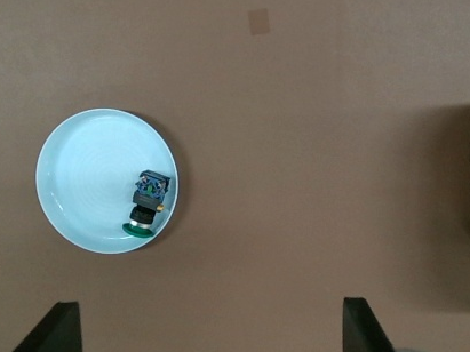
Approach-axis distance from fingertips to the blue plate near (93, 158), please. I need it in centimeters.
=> 40.5 cm
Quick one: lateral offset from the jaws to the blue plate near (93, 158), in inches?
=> left by 7.2 in
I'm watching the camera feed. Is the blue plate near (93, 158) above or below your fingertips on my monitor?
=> above
